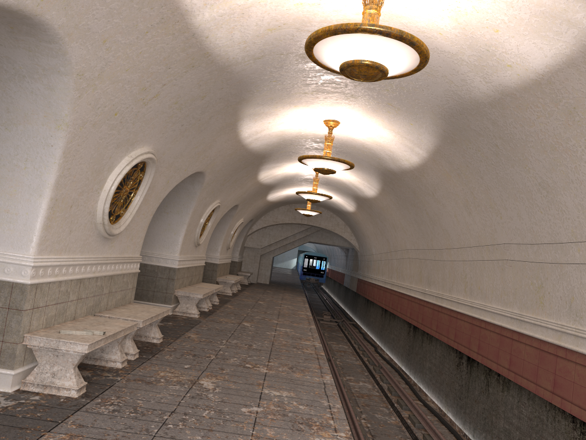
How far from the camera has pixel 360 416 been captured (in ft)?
30.3

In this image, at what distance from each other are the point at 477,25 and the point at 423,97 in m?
2.03

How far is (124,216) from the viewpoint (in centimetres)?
667

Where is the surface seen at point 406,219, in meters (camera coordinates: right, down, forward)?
(2.82, -0.02, 12.59)

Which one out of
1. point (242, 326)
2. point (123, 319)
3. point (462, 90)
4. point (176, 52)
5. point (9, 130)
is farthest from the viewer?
point (242, 326)

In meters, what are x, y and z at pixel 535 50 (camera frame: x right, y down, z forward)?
(2.11, -1.47, 4.42)

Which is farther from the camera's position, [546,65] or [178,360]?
[178,360]

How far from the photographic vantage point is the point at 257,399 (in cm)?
543

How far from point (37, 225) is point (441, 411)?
8144 millimetres

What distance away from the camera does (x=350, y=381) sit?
1190cm

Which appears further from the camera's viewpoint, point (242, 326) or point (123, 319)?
point (242, 326)

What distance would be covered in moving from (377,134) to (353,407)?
16.0 feet

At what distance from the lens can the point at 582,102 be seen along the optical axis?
14.7 feet

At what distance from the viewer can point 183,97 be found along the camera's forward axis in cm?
593

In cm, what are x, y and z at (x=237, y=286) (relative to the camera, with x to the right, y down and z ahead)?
(-215, 257, 1953)

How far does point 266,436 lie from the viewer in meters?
4.37

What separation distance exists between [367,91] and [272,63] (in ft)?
5.44

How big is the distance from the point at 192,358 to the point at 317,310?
20660 mm

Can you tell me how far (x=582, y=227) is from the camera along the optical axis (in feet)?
17.7

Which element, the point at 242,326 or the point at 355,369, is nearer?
the point at 242,326

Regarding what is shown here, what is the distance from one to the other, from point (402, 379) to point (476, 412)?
4.15 m

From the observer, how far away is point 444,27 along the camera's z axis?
484 centimetres

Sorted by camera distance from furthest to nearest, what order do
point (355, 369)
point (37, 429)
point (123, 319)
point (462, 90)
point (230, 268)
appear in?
point (230, 268) > point (355, 369) > point (123, 319) > point (462, 90) > point (37, 429)
